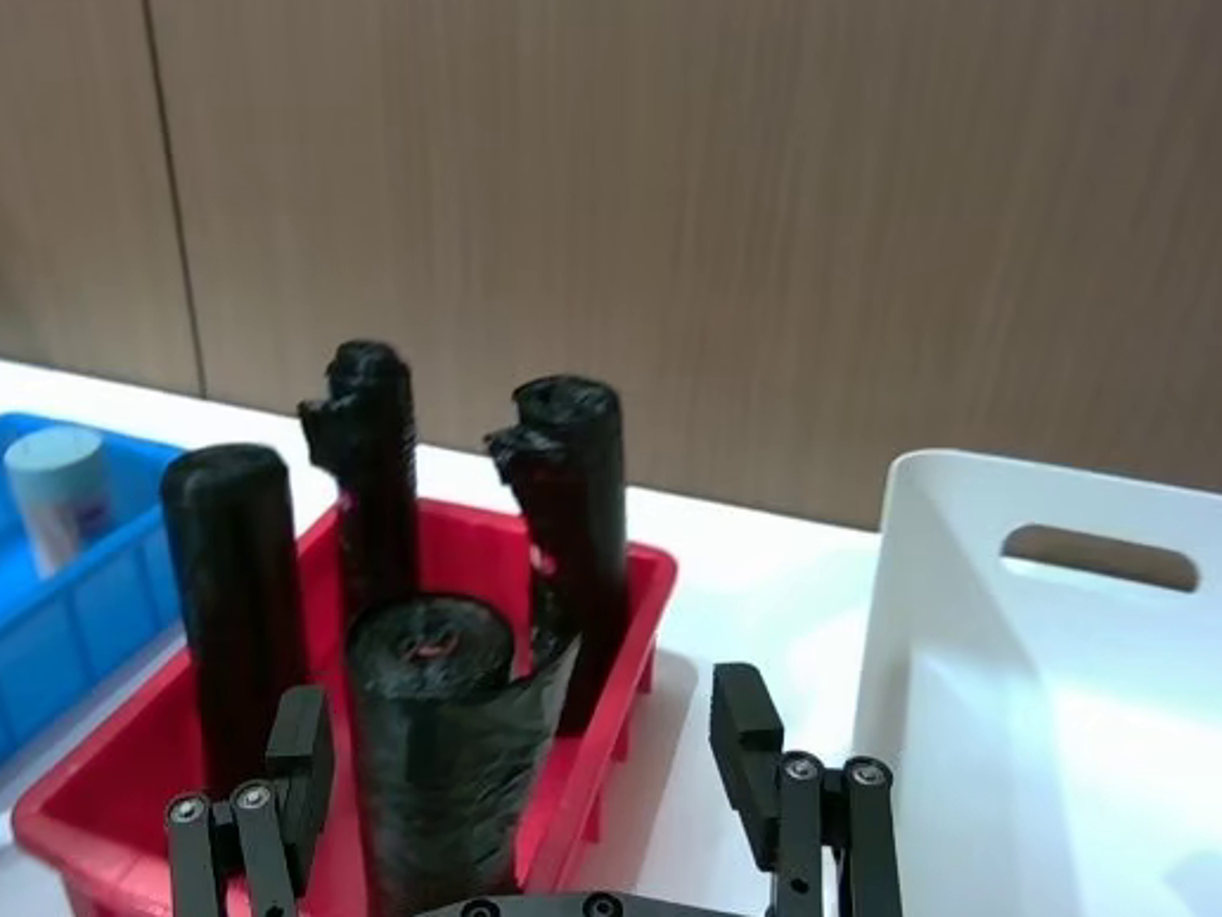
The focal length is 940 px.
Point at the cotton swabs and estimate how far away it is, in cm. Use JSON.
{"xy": [60, 498], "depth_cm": 49.3}
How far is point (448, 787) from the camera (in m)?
0.232
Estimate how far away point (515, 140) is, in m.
0.577
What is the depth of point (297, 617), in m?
0.348
